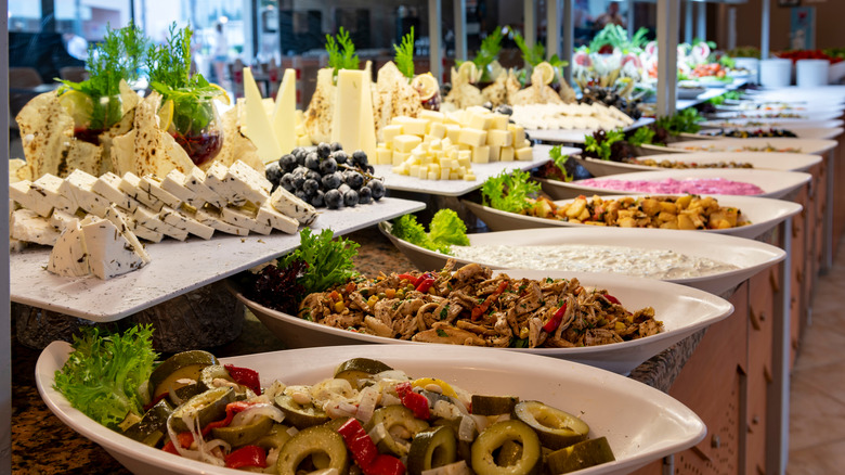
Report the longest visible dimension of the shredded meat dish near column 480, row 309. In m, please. 0.33 meters
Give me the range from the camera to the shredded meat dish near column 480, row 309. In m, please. 1.19 meters
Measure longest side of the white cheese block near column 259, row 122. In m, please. 0.13 meters
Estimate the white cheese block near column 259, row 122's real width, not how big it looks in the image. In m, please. 0.04 meters
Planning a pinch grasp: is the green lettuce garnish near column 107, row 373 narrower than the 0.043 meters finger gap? No
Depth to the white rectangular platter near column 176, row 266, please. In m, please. 1.27 meters
